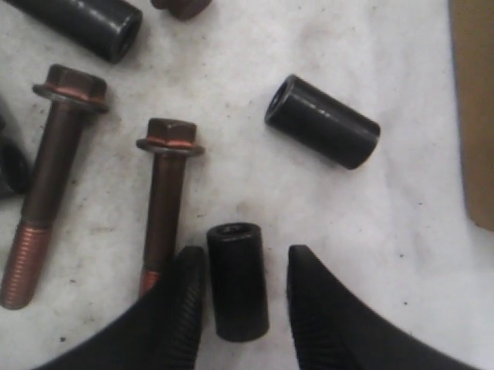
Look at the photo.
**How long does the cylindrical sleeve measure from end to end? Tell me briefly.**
In the real world, the longest dimension of the cylindrical sleeve is about 3.6 cm.

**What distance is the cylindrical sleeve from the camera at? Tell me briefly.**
Relative to the camera, the cylindrical sleeve sits at a depth of 11.2 cm.

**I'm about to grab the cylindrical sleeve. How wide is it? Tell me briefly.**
The width across the cylindrical sleeve works out to 1.7 cm.

